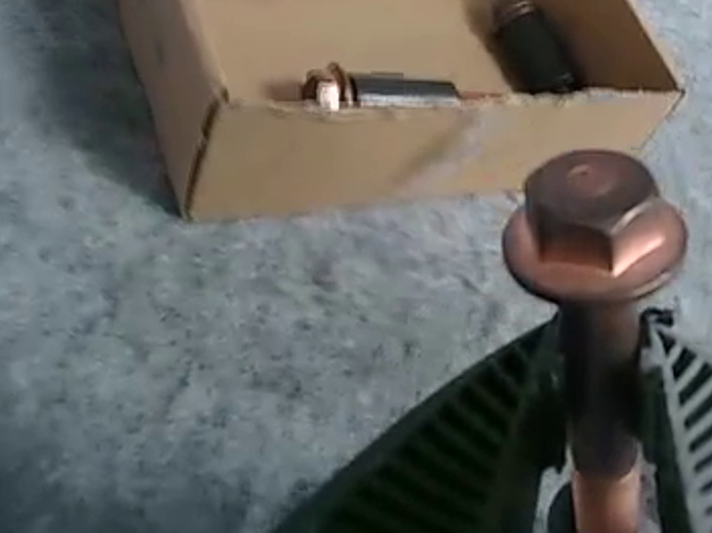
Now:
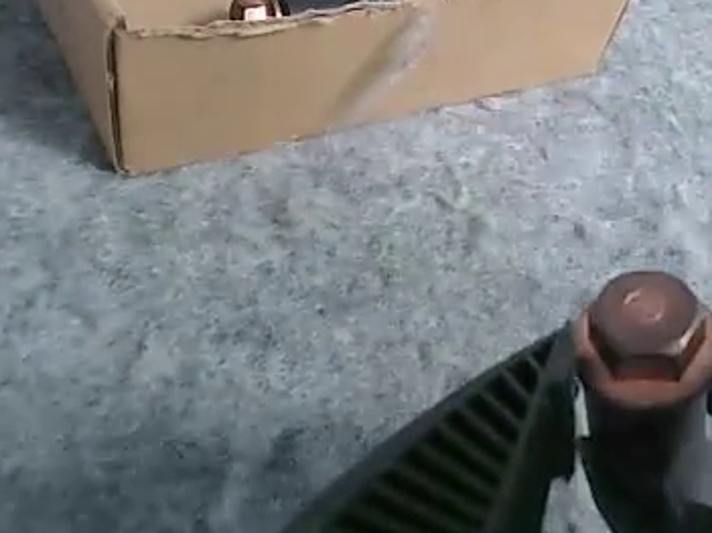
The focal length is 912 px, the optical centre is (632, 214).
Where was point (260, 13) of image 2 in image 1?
[333, 90]
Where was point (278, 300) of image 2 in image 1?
[311, 356]
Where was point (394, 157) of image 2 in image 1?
[431, 236]
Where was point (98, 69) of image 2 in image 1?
[189, 127]
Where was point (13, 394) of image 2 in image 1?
[64, 412]
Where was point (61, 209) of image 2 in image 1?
[128, 245]
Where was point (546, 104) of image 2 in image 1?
hidden
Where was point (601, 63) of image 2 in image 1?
hidden
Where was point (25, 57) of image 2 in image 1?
[113, 99]
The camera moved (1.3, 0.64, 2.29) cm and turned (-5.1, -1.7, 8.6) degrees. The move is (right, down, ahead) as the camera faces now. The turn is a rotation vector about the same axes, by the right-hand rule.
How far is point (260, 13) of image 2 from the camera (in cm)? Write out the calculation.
In image 1: (333, 90)
Lens distortion: small
Corrected for the turn = (333, 90) rotated by (5.1, 1.7, -8.6) degrees = (337, 53)
Disparity in x = 337 − 260 = 77 px
Pixels from centre = 337 − 632 = -295 px
Depth = (focal length × move right − pixels from centre × move ahead) ÷ disparity = (912 × 1.3 − (-295) × 2.29) ÷ 77 = (1185.6 − (-675.55)) ÷ 77 = 1861.15 ÷ 77 = 24.2 cm
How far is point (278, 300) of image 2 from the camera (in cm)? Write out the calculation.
In image 1: (311, 356)
Lens distortion: small
Corrected for the turn = (311, 356) rotated by (5.1, 1.7, -8.6) degrees = (363, 316)
Disparity in x = 363 − 278 = 85 px
Pixels from centre = 363 − 632 = -269 px
Depth = (focal length × move right − pixels from centre × move ahead) ÷ disparity = (912 × 1.3 − (-269) × 2.29) ÷ 85 = (1185.6 − (-616.01)) ÷ 85 = 1801.61 ÷ 85 = 21.2 cm
